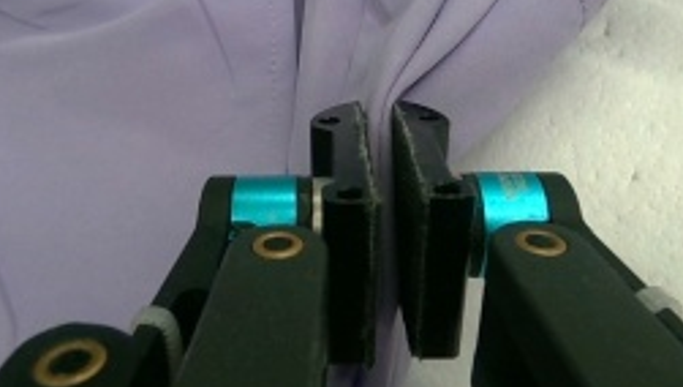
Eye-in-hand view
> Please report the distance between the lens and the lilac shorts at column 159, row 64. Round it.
Approx. 15 cm
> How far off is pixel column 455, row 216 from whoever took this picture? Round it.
Approx. 8 cm
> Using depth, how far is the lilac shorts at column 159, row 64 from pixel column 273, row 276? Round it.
Approx. 11 cm
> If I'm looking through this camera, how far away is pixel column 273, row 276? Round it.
Approx. 7 cm
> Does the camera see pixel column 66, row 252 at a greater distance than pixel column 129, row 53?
No
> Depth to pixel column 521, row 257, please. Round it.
Approx. 7 cm
